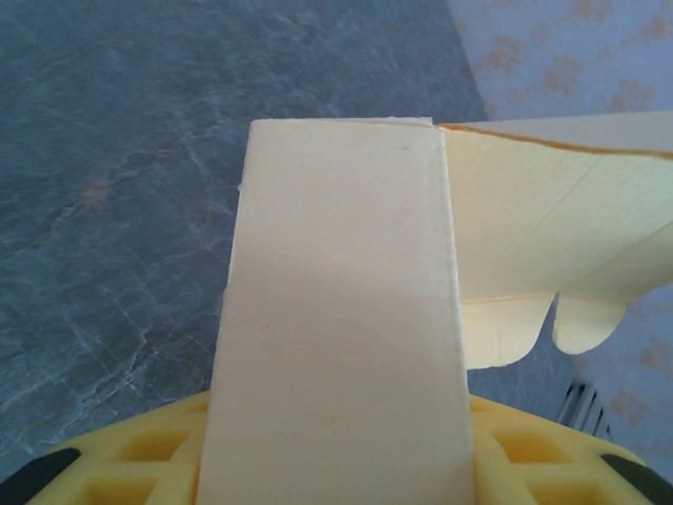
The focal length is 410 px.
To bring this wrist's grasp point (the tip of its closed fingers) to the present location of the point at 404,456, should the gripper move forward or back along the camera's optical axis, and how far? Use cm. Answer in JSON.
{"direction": "back", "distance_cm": 3.3}

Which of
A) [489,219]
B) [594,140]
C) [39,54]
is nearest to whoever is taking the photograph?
[594,140]

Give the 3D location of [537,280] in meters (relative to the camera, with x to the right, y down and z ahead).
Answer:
(0.096, 0.012, 0.190)

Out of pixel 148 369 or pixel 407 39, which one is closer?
pixel 148 369

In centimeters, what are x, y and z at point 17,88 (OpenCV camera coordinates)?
(-14.3, -7.5, 18.7)

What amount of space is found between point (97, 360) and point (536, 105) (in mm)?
644

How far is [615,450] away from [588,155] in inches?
2.91

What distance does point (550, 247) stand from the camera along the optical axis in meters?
0.16

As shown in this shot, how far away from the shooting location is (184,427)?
70 mm

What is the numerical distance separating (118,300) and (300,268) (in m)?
0.16

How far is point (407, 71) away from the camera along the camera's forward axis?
18.17 inches

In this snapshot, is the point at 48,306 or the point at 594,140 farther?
the point at 48,306

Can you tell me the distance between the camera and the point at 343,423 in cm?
6.2

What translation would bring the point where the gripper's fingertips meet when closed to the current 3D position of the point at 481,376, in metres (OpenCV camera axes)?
(0.148, 0.088, 0.317)

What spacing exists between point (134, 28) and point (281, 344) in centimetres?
24.5

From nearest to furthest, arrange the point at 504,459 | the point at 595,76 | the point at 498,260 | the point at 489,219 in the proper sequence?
1. the point at 504,459
2. the point at 489,219
3. the point at 498,260
4. the point at 595,76

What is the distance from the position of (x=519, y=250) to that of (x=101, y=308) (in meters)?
0.18

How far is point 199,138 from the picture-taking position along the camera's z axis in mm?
248

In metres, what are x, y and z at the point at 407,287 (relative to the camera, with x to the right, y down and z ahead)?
(0.013, 0.006, 0.071)

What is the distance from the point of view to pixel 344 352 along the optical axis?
0.219 feet

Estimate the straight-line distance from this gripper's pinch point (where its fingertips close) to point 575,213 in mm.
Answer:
101

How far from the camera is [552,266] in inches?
6.94

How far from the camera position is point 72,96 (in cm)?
20.2

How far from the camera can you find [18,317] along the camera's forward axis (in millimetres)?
167

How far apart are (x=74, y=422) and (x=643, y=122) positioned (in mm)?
225

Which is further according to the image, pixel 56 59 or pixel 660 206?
pixel 56 59

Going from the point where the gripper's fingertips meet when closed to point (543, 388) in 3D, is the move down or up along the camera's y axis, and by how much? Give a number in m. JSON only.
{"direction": "down", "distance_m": 0.134}
